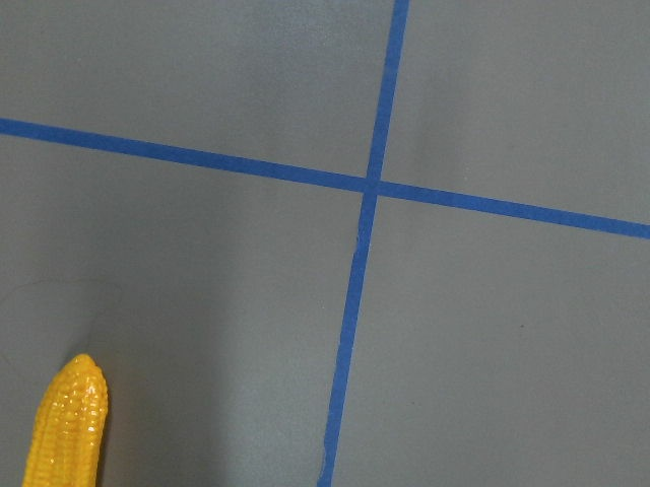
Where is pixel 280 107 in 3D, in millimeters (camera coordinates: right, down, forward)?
(-30, -92, 318)

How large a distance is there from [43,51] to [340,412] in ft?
1.031

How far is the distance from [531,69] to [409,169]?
0.113m

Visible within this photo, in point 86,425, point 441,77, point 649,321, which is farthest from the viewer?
point 649,321

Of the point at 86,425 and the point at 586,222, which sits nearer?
the point at 86,425

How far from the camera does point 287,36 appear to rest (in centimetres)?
31.6

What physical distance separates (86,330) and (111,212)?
8.1cm

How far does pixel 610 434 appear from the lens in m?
0.353

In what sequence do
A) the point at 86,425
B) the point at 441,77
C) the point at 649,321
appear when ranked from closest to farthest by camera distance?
the point at 86,425
the point at 441,77
the point at 649,321

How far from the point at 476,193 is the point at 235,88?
18.3 cm

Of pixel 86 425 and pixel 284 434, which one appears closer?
pixel 86 425

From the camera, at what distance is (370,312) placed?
33.1 cm

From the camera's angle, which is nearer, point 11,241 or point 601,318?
point 11,241

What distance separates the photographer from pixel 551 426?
34.9 cm

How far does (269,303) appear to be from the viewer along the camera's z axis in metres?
0.324

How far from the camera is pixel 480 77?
0.329m

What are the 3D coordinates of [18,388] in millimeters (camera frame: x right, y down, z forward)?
(-205, 98, 312)

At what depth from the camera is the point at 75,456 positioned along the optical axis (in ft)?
0.950

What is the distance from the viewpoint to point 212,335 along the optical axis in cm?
32.2

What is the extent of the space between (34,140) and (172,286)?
13.0 centimetres

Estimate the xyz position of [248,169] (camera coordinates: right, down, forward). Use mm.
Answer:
(-52, -49, 317)

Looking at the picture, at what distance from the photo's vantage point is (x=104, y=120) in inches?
12.13

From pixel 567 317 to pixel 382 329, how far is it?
13.8cm
